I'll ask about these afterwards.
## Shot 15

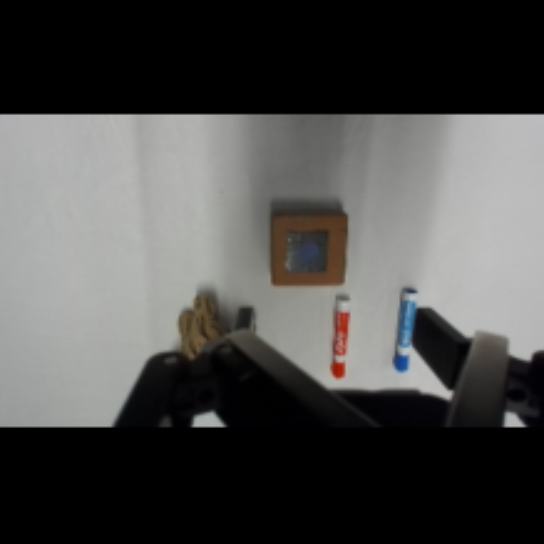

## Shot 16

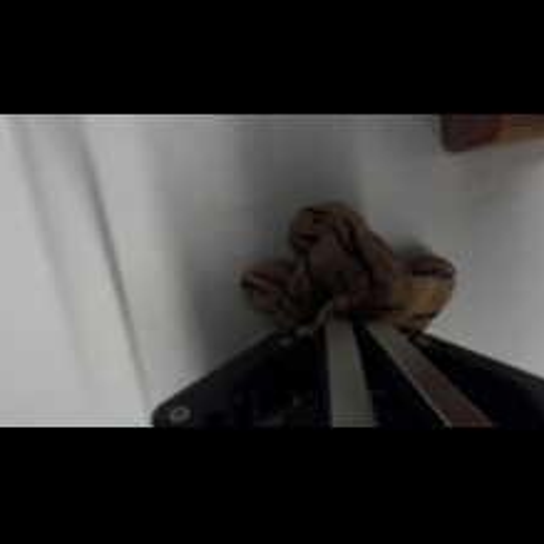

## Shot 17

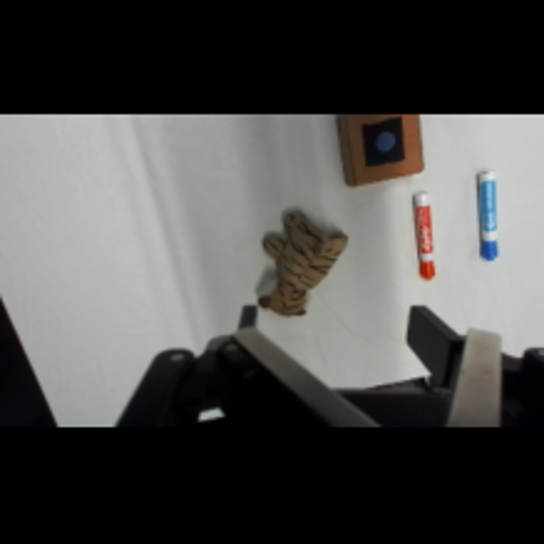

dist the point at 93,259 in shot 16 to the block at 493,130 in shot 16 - 21 cm.
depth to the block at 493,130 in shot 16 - 14 cm.
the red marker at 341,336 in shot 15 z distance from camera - 42 cm.
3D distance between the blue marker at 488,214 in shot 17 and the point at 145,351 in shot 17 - 54 cm.
